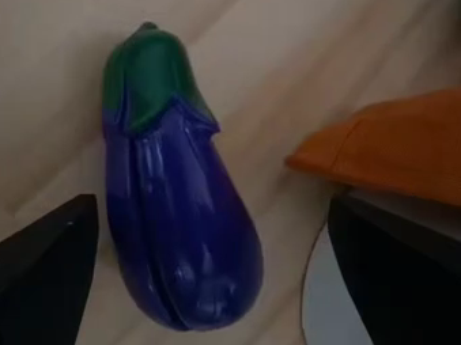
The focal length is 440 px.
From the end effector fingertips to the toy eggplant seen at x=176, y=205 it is 2.0 centimetres.
